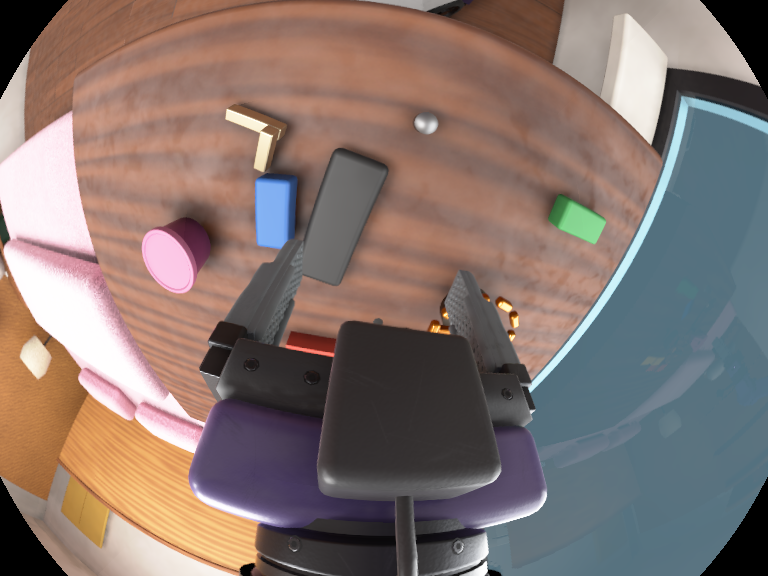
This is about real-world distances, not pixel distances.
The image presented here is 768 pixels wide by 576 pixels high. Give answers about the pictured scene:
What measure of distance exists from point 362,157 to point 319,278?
151 millimetres

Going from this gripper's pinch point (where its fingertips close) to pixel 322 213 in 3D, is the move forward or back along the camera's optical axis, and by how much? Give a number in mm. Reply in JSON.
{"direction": "forward", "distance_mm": 99}

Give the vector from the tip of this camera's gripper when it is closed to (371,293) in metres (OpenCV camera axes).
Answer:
(-0.014, 0.016, 0.184)

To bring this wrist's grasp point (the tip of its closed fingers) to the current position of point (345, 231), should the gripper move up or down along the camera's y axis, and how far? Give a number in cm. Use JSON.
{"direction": "up", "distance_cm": 5.2}

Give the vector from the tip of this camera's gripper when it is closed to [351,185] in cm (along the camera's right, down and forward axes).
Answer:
(-2.9, -9.2, 8.1)

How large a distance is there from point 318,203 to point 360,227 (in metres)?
0.05

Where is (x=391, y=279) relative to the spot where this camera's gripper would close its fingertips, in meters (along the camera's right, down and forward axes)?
(0.013, -0.002, 0.170)

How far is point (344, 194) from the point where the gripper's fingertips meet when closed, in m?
0.13

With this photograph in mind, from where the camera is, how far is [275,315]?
0.359 ft

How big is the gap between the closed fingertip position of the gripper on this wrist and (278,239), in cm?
15.7

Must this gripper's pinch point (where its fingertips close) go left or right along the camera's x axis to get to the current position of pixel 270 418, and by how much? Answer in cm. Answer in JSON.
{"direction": "left", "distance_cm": 2.4}

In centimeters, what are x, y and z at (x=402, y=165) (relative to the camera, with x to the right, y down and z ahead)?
(1.9, -12.6, 24.4)

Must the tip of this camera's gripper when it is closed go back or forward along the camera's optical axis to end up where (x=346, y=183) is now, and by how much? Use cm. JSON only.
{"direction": "forward", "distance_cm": 8.0}

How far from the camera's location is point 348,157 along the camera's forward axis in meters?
0.22

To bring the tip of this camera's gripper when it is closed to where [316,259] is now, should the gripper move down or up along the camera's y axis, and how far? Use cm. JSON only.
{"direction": "up", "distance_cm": 2.4}

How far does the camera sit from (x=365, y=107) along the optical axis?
20.7 cm

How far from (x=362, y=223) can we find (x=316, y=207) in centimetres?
5.2

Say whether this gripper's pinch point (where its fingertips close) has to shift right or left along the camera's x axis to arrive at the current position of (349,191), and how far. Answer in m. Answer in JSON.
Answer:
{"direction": "left", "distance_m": 0.031}

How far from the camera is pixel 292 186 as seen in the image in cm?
23.5

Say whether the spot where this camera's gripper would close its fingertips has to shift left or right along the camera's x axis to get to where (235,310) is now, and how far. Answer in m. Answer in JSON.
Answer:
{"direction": "left", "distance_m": 0.055}
